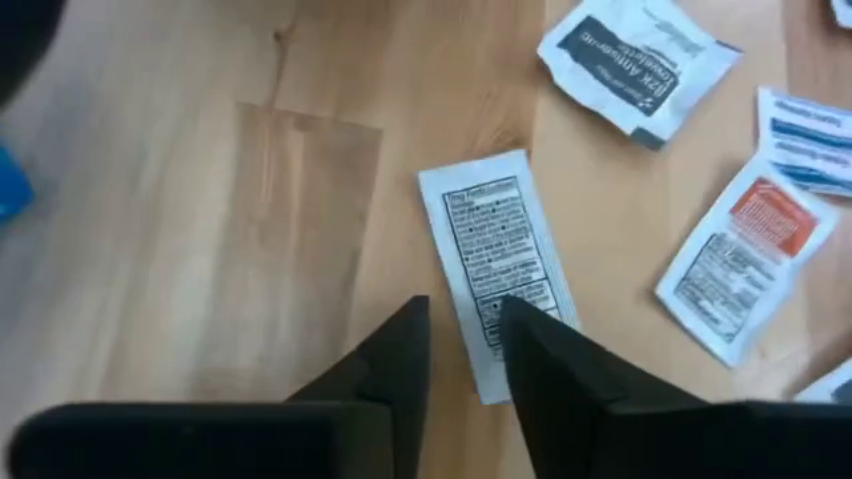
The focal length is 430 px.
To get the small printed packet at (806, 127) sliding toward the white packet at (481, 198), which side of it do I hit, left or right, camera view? right
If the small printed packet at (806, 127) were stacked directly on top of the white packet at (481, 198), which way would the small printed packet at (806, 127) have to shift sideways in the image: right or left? left
